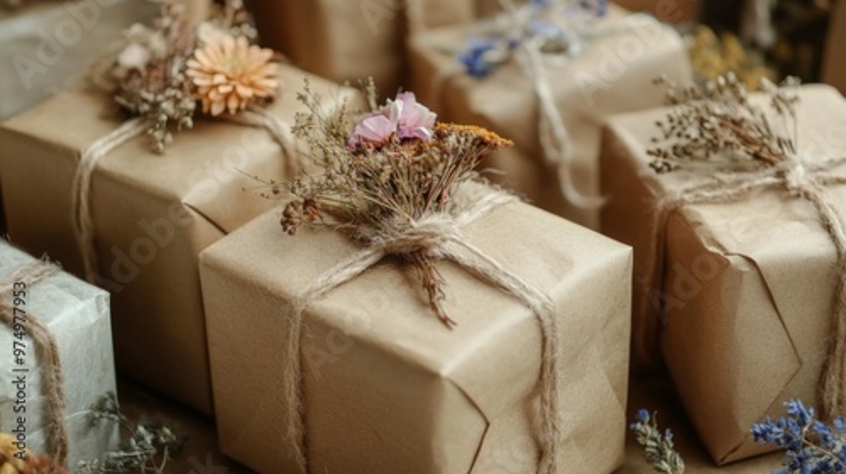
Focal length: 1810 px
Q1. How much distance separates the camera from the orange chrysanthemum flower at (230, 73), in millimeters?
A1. It's 847 millimeters away.

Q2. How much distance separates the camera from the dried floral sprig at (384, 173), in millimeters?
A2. It's 741 millimeters away.

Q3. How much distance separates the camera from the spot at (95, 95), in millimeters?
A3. It's 876 millimeters away.

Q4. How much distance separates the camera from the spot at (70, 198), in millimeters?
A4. It's 836 millimeters away.

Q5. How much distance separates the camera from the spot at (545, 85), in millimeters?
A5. It's 936 millimeters away.

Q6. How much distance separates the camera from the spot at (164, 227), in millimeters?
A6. It's 806 millimeters away.

